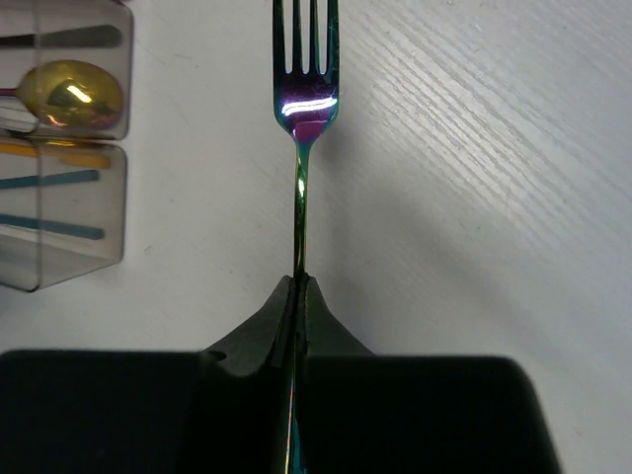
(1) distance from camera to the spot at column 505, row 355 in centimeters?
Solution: 20.2 centimetres
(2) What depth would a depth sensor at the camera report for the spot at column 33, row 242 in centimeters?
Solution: 26.2 centimetres
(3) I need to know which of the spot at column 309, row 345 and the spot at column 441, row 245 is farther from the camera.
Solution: the spot at column 441, row 245
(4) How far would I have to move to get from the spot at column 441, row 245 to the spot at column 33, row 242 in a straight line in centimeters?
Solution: 26.7 centimetres
